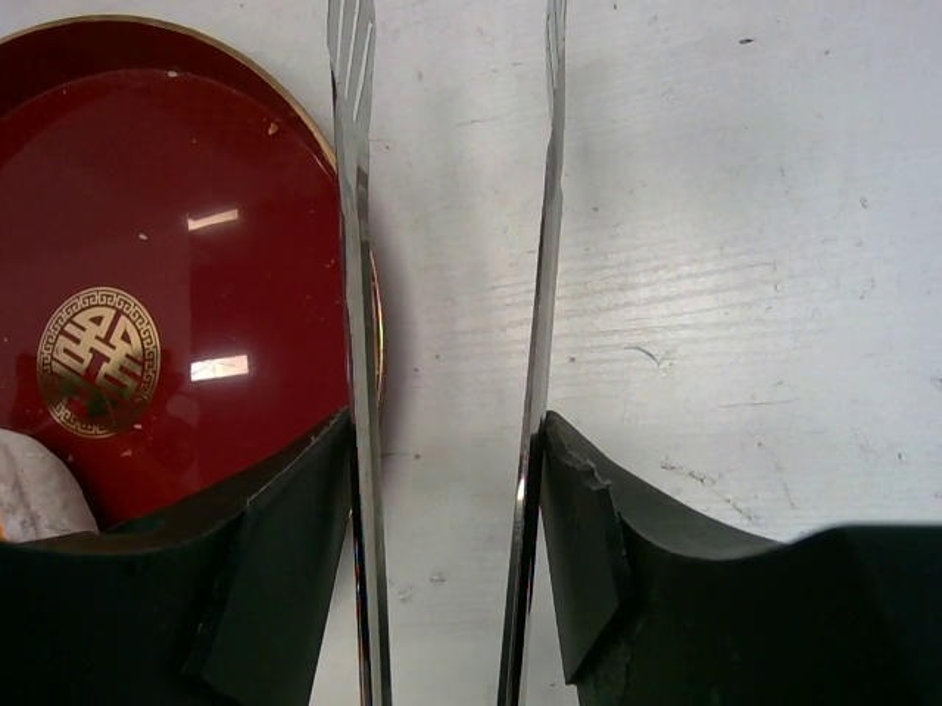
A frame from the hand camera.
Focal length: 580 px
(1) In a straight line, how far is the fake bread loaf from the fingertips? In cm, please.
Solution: 18.5 cm
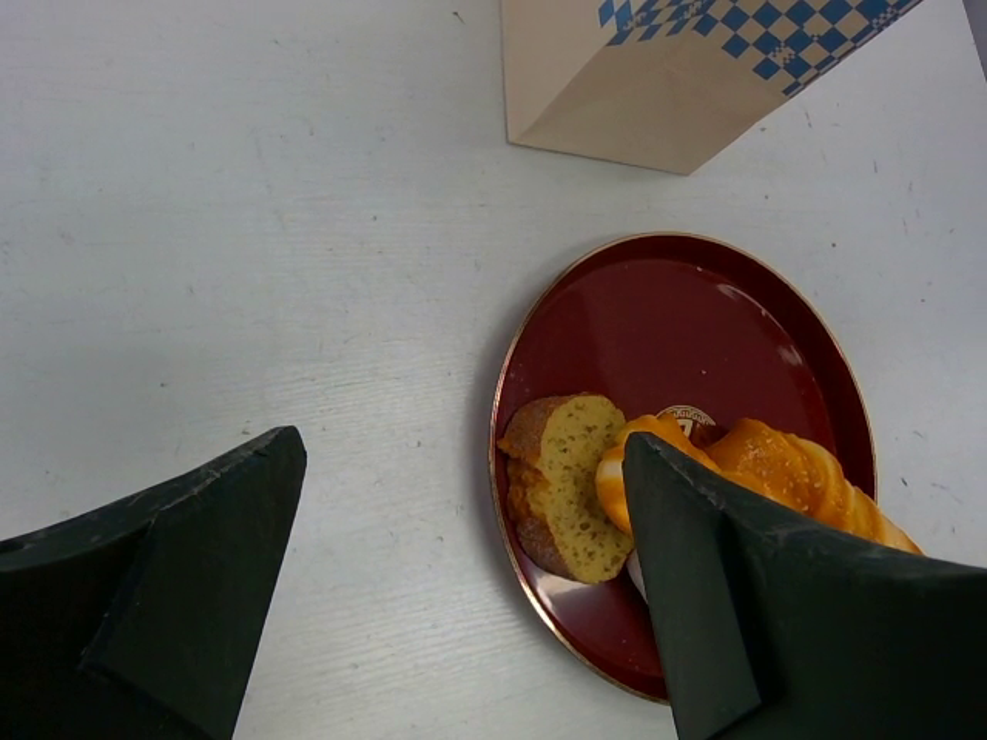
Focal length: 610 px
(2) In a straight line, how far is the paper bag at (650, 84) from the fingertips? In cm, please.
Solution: 29.9 cm
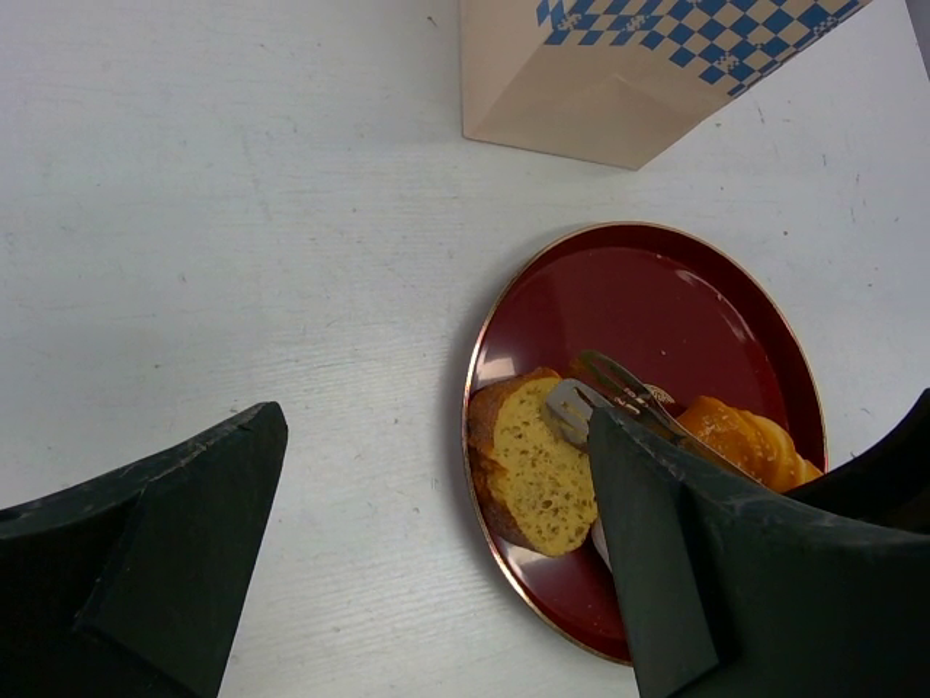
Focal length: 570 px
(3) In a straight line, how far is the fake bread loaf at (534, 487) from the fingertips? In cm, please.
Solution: 21.5 cm
